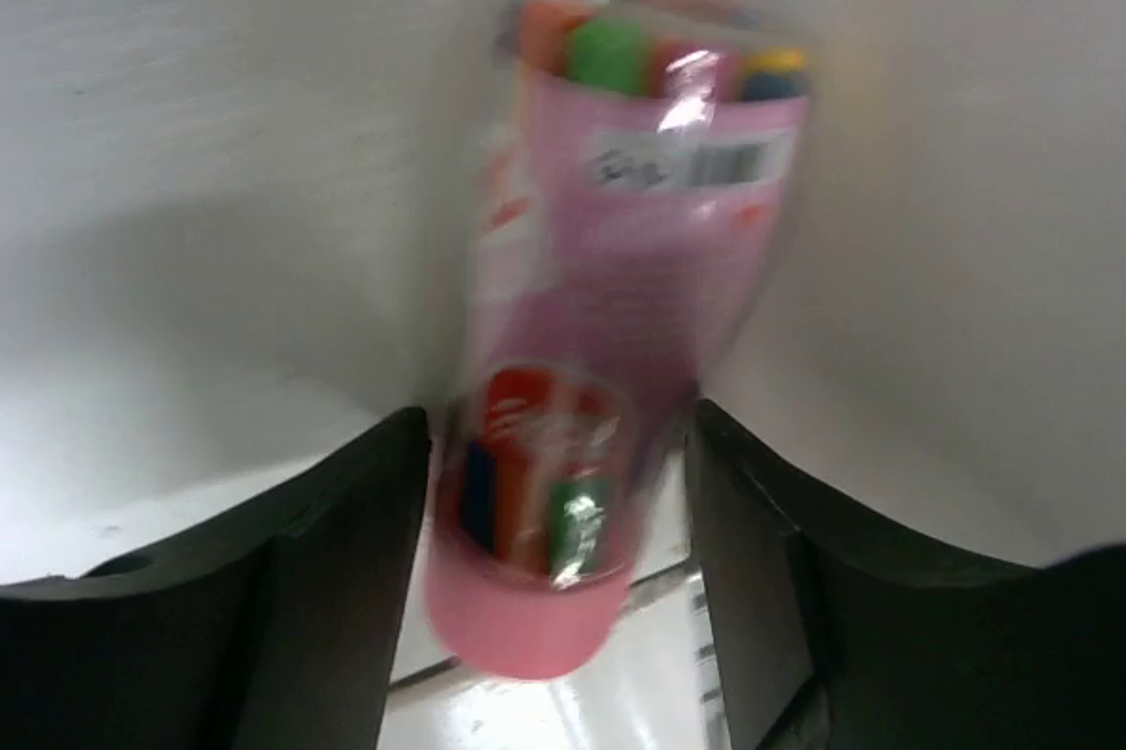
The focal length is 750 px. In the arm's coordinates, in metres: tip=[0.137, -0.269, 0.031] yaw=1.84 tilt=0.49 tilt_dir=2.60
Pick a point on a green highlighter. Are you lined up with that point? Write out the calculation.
Green highlighter: at (606, 48)
Spot straight below the gripper: (556, 420)
Gap right in the image ≈ 0.003 m
Gap up in the image ≈ 0.074 m
Image right, in the arm's axes = (cos(yaw), sin(yaw)) = (cos(1.84), sin(1.84)) = (-0.266, 0.964)
Image up, in the arm's axes = (-sin(yaw), cos(yaw)) = (-0.964, -0.266)
Move = gap right × image right + gap up × image up = 0.003 × (-0.266, 0.964) + 0.074 × (-0.964, -0.266) = (-0.072, -0.017) m
Target = tip + move = (0.137, -0.269) + (-0.072, -0.017) = (0.065, -0.286) m
Distance to move = √((-0.072)² + (-0.017)²) = 0.074 m
Lined up (within 0.02 m)? 0.074 ≥ 0.02, so no
